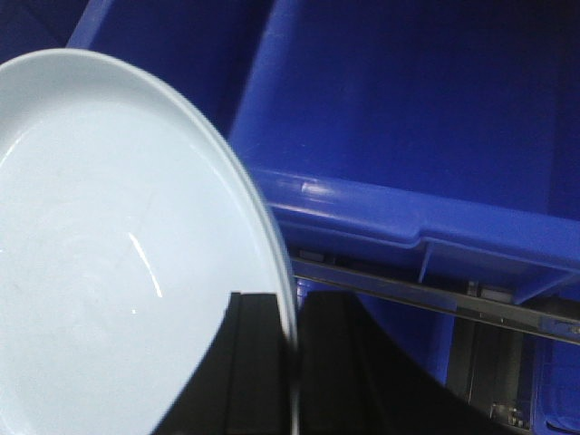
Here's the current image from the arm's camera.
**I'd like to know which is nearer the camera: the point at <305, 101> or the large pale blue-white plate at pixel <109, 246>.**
The large pale blue-white plate at pixel <109, 246>.

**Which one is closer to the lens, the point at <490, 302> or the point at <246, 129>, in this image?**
The point at <490, 302>.

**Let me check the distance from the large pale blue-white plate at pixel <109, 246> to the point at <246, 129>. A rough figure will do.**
About 12 inches.

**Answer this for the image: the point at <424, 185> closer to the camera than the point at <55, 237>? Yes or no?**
No.

